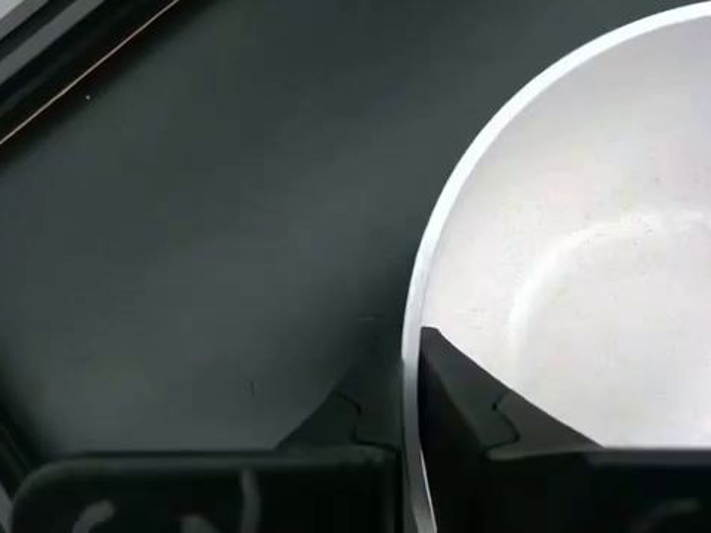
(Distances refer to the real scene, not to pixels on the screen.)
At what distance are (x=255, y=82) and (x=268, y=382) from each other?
10.6 centimetres

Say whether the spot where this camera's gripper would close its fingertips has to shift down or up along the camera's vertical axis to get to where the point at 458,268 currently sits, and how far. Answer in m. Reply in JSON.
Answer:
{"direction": "up", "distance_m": 0.020}

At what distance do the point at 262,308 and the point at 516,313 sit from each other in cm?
8.3

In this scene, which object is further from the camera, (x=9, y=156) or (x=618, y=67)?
(x=9, y=156)

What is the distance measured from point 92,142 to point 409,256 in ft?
0.401

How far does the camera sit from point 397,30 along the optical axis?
0.169m

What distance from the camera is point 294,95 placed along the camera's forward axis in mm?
170

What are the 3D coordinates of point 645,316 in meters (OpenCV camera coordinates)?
(0.084, 0.014, 0.136)

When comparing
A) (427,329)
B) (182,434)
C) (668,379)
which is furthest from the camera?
(182,434)

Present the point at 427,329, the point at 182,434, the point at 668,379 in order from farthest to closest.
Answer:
the point at 182,434 → the point at 668,379 → the point at 427,329

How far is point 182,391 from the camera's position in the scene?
0.165 m

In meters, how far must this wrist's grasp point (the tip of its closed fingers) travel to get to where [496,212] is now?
0.044

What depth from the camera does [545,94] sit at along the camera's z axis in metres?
0.104

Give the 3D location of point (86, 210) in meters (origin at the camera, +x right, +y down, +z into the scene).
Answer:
(-0.097, -0.020, 0.173)

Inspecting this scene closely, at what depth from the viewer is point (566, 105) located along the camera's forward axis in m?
0.110

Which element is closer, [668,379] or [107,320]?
[668,379]

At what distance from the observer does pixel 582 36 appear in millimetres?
163

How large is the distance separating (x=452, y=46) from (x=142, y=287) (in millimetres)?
138

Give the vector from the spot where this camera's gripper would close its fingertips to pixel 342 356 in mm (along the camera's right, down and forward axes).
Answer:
(-16, 10, 51)

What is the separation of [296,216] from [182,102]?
6.0cm

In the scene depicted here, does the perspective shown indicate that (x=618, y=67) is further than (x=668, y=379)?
No

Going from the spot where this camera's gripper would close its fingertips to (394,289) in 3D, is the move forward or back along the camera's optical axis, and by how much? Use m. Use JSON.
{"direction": "forward", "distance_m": 0.052}

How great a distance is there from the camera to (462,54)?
0.167 m

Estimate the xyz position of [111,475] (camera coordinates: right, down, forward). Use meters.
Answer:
(-0.018, 0.015, 0.035)

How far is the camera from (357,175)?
16.6cm

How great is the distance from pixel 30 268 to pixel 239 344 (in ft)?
0.270

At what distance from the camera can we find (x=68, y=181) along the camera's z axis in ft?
0.574
